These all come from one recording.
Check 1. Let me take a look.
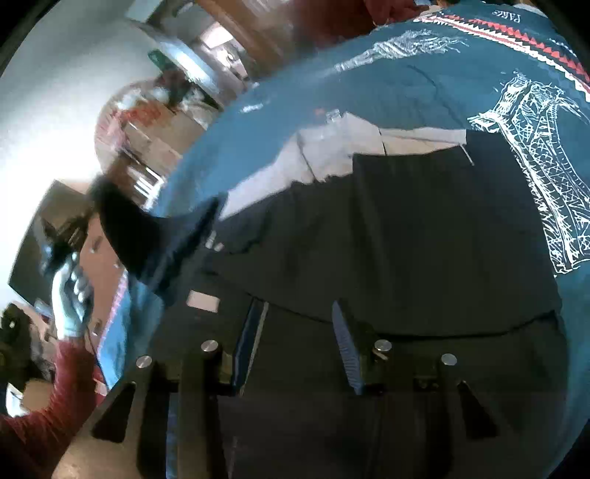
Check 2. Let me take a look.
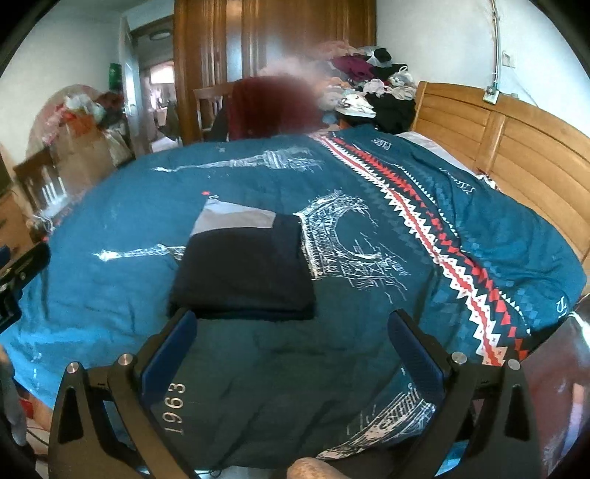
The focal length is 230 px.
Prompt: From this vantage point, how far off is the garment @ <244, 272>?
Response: In this image, the depth of the garment @ <244, 272> is roughly 41.0 cm.

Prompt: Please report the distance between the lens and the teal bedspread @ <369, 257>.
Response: From where the picture was taken, the teal bedspread @ <369, 257> is about 46.1 cm away.

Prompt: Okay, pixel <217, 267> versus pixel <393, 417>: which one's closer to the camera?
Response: Between pixel <393, 417> and pixel <217, 267>, the nearer to the camera turns out to be pixel <393, 417>.

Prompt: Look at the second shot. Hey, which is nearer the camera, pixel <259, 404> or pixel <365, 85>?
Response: Out of pixel <259, 404> and pixel <365, 85>, closest to the camera is pixel <259, 404>.

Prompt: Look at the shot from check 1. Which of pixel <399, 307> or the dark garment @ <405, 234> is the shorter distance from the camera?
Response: The nearer to the camera, of pixel <399, 307> and the dark garment @ <405, 234>, is pixel <399, 307>.

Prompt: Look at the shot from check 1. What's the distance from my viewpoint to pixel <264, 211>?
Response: The distance from the camera to pixel <264, 211> is 28.3 cm.

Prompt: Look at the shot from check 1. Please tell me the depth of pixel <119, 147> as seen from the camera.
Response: In camera coordinates, pixel <119, 147> has a depth of 122.7 cm.

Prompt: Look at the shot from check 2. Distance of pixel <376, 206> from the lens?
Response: The distance between the lens and pixel <376, 206> is 60.6 cm.

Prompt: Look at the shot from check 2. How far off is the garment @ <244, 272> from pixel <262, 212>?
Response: The Euclidean distance from pixel <262, 212> to the garment @ <244, 272> measures 22.0 cm.

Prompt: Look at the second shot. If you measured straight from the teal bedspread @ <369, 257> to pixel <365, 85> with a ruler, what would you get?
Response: A straight line from the teal bedspread @ <369, 257> to pixel <365, 85> would be 150.8 cm long.

